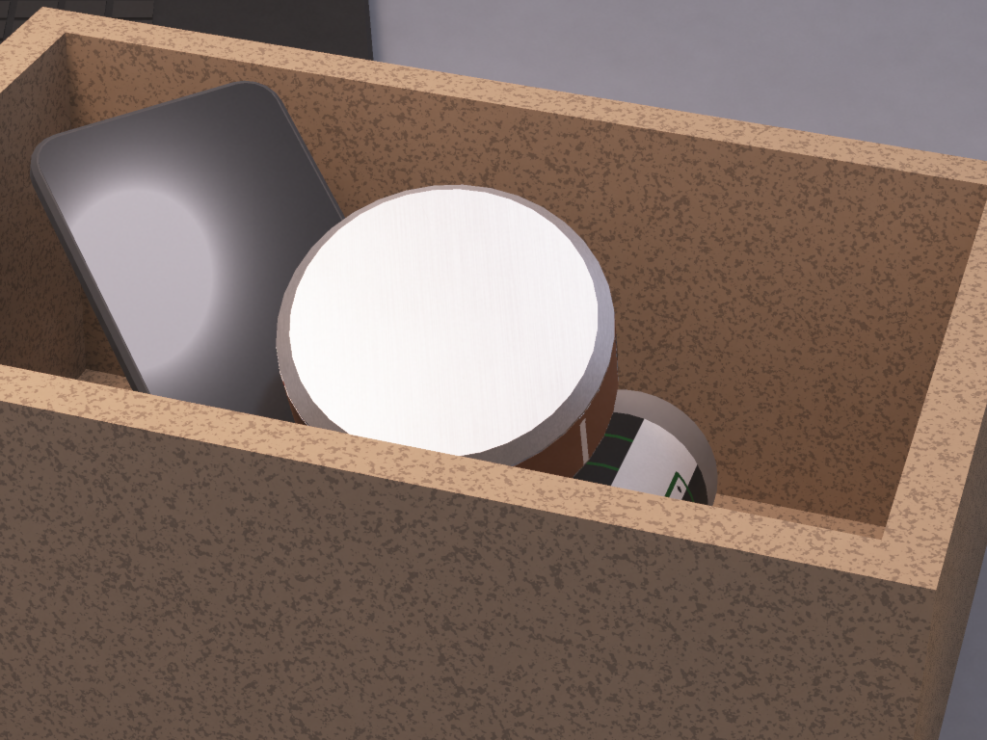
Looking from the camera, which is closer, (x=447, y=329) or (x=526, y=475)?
(x=526, y=475)

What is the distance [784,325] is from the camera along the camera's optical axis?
74.3 cm

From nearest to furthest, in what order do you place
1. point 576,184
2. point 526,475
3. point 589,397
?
1. point 526,475
2. point 589,397
3. point 576,184

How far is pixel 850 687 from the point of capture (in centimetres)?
56.7

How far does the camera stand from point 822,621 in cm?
56.0

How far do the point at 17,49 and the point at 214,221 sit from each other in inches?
3.85

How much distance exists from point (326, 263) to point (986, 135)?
16.21 inches

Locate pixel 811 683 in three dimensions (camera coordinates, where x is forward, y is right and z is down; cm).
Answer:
(57.0, 6.9, 6.9)

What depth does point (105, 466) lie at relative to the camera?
59.8 cm

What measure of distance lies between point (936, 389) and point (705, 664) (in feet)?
0.302

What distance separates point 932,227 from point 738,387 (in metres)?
0.080

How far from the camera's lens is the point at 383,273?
0.655 metres

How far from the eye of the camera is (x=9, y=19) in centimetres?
102.5

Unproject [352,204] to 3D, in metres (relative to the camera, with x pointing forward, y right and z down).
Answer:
(0.766, -0.042, -0.049)

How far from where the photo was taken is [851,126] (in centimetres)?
99.6

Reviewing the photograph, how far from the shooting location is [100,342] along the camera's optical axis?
32.28 inches

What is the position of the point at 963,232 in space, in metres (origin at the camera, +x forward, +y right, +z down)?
(0.711, 0.128, -0.038)

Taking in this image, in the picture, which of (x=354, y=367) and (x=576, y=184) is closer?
(x=354, y=367)

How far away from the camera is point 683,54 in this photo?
1.045 meters

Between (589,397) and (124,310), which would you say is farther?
(124,310)

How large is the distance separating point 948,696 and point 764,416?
0.103m

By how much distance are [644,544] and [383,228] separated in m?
0.136

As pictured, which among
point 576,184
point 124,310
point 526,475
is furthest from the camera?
point 576,184
